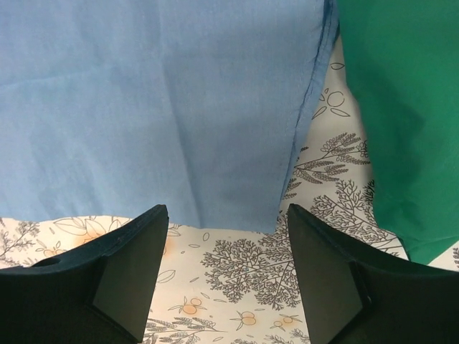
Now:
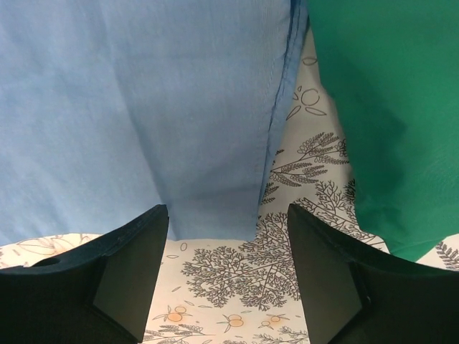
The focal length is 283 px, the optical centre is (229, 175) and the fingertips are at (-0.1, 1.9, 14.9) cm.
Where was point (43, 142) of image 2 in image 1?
[93, 126]
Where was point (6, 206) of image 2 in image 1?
[51, 184]
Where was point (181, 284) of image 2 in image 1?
[200, 275]
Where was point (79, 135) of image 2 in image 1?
[125, 122]
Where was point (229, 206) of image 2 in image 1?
[253, 199]
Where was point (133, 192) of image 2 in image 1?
[166, 178]
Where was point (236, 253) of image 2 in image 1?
[255, 247]
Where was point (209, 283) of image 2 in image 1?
[226, 276]
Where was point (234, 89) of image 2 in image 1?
[267, 88]
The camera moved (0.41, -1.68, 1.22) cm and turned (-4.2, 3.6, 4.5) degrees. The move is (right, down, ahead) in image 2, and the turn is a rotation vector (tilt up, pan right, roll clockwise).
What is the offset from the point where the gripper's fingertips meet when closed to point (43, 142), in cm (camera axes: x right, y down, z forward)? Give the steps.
Same point in image 1: (93, 126)
Lens distortion: small
Without the rotation = (93, 126) rotated by (4.2, -3.6, -4.5) degrees = (64, 114)
Disparity in y = 114 − 142 = -28 px
Pixels from centre = 114 − 175 = -61 px
Depth = (focal length × move down − pixels from centre × move ahead) / disparity = (283 × (-1.68) − (-61) × 1.22) / (-28) = (-475.44 − (-74.42)) / (-28) = -401.02 / (-28) = 14.3 cm
Right of the camera ≈ -9.6 cm
Down from the camera ≈ -1.7 cm
From the fingertips = (right, down, depth) − fingertips = (-9.6, -1.7, 14.3) − (-0.1, 1.9, 14.9) = (-9.5, -3.6, -0.6) cm
Between the fingers? no
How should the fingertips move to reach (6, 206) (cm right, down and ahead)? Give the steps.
Same point in image 1: (51, 184)
Lens distortion: small
Without the rotation = (51, 184) rotated by (4.2, -3.6, -4.5) degrees = (26, 178)
Disparity in y = 178 − 206 = -28 px
Pixels from centre = 178 − 175 = 3 px
Depth = (focal length × move down − pixels from centre × move ahead) / disparity = (283 × (-1.68) − 3 × 1.22) / (-28) = (-475.44 − 3.66) / (-28) = -479.1 / (-28) = 17.1 cm
Right of the camera ≈ -13.7 cm
Down from the camera ≈ 1.9 cm
From the fingertips = (right, down, depth) − fingertips = (-13.7, 1.9, 17.1) − (-0.1, 1.9, 14.9) = (-13.6, 0.0, 2.2) cm
Between the fingers? no
